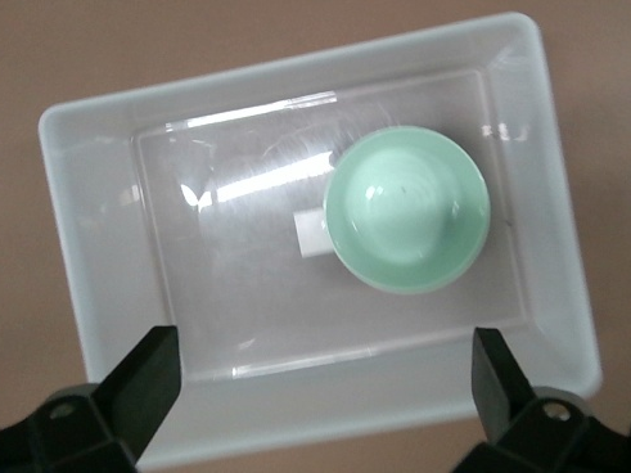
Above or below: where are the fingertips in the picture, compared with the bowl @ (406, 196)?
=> The fingertips appear below the bowl @ (406, 196) in the picture.
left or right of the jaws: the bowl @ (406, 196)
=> Confirmed: right.
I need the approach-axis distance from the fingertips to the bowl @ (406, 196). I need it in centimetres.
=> Roughly 24.3 cm.
